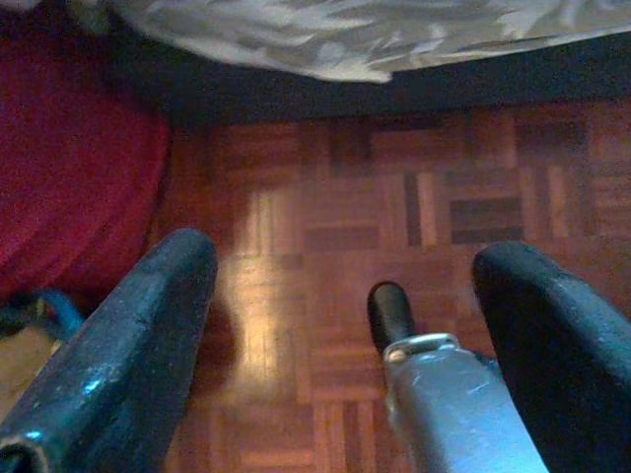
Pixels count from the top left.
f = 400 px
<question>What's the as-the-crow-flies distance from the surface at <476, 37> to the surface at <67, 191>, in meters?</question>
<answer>0.512 meters</answer>
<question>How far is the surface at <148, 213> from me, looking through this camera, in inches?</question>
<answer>25.3 inches</answer>
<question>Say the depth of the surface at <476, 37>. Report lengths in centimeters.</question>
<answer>44.5 centimeters</answer>
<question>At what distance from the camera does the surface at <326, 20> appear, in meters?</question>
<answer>0.400 meters</answer>
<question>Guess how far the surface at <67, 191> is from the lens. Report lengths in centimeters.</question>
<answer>47.7 centimeters</answer>
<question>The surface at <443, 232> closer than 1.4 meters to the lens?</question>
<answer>yep</answer>
